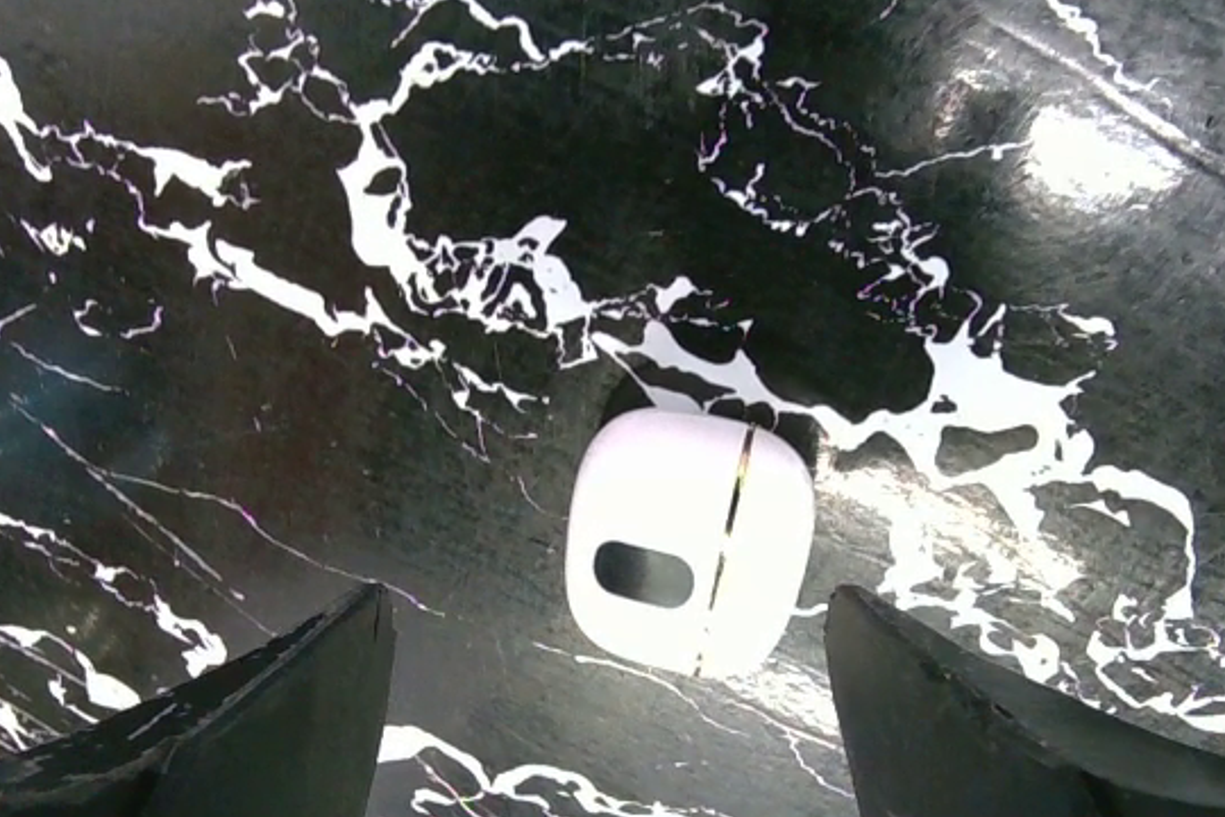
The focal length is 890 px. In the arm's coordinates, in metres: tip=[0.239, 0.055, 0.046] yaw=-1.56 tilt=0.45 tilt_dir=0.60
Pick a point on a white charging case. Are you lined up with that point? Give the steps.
White charging case: pixel (688, 541)
Spot straight below the gripper: (627, 559)
Gap right in the image ≈ 0.011 m
Gap up in the image ≈ 0.005 m
Image right, in the arm's axes = (cos(yaw), sin(yaw)) = (cos(-1.56), sin(-1.56)) = (0.011, -1.000)
Image up, in the arm's axes = (-sin(yaw), cos(yaw)) = (1.000, 0.011)
Move = gap right * image right + gap up * image up = 0.011 * (0.011, -1.000) + 0.005 * (1.000, 0.011) = (0.005, -0.011) m
New position = tip + move = (0.239, 0.055) + (0.005, -0.011) = (0.244, 0.044) m
Length of the move = sqrt(0.005^2 + (-0.011)^2) = 0.012 m
Lined up (within 0.02 m)? 0.012 < 0.02, so yes
